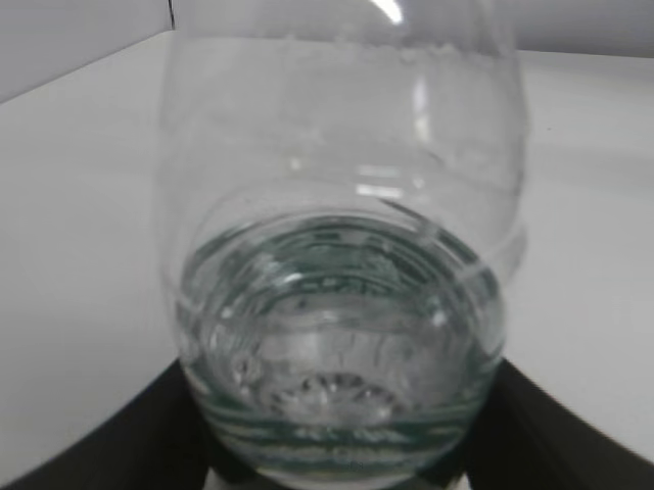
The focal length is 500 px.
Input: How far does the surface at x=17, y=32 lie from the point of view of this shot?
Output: The picture puts the surface at x=17, y=32 at a depth of 42.2 cm.
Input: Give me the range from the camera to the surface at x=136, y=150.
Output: The surface at x=136, y=150 is at a depth of 34.7 cm.
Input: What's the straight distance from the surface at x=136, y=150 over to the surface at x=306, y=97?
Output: The surface at x=306, y=97 lies at a distance from the surface at x=136, y=150 of about 14.4 cm.
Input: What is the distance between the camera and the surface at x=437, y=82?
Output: The camera sees the surface at x=437, y=82 at a depth of 44.7 cm.
